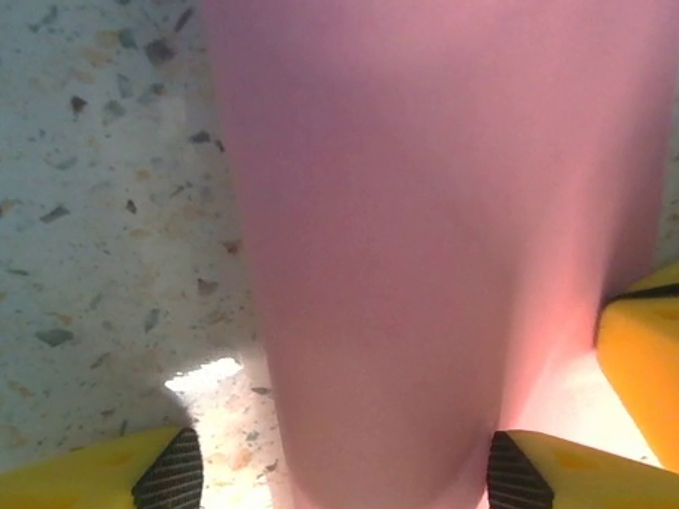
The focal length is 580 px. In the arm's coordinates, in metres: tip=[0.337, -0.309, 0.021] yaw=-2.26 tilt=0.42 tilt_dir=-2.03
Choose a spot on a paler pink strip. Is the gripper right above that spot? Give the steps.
Paler pink strip: at (445, 65)
Going straight down, the gripper lands at: (325, 428)
Gap right in the picture: about 0.019 m
Gap up in the picture: about 0.060 m
Picture right, in the arm's axes = (cos(yaw), sin(yaw)) = (cos(-2.26), sin(-2.26)) = (-0.636, -0.772)
Picture up, in the arm's axes = (-sin(yaw), cos(yaw)) = (0.772, -0.636)
Move = gap right * picture right + gap up * picture up = 0.019 * (-0.636, -0.772) + 0.060 * (0.772, -0.636) = (0.034, -0.053) m
Goal = tip + move = (0.337, -0.309) + (0.034, -0.053) = (0.371, -0.362) m
Distance to move = sqrt(0.034^2 + (-0.053)^2) = 0.063 m
Lined up (within 0.02 m)? 0.063 >= 0.02, so no
